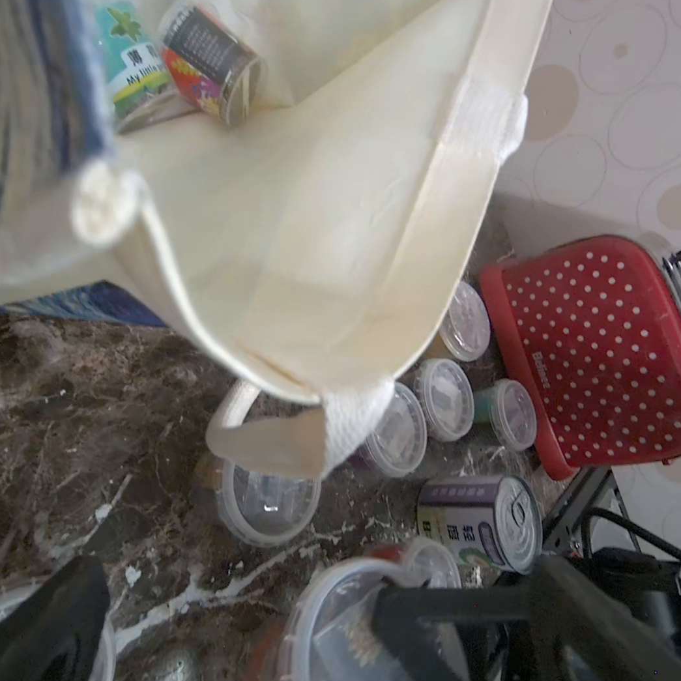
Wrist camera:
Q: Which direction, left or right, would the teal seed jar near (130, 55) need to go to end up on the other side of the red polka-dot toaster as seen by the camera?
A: Right
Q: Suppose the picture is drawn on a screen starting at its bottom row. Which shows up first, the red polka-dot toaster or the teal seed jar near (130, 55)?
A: The red polka-dot toaster
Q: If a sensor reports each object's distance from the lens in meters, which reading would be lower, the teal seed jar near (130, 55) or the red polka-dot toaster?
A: The teal seed jar
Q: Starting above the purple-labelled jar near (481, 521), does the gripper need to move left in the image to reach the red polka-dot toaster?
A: No
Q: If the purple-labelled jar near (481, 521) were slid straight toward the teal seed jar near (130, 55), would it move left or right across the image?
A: Left
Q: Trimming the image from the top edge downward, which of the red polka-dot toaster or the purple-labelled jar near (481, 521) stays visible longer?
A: The purple-labelled jar
